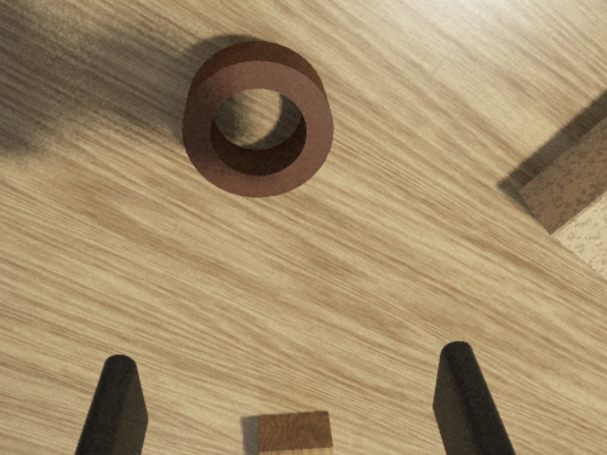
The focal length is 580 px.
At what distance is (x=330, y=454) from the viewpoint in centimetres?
29.5

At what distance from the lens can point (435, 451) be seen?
0.342 metres

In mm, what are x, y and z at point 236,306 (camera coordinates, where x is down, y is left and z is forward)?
(36, 30, 261)

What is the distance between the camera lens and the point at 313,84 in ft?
0.598

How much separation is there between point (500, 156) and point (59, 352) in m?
0.213

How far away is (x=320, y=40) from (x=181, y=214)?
0.087 m

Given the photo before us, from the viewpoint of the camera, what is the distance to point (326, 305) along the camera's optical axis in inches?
10.46

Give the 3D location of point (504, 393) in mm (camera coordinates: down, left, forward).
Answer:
(89, -107, 315)

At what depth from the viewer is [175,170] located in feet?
0.714

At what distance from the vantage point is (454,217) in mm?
242

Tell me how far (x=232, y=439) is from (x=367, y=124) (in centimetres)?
19.7

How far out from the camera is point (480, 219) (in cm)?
24.4

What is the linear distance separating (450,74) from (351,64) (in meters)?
0.035

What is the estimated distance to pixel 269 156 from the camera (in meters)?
0.210

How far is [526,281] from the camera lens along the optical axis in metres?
0.267

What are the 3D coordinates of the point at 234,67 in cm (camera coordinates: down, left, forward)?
(-4.9, 2.1, 17.7)
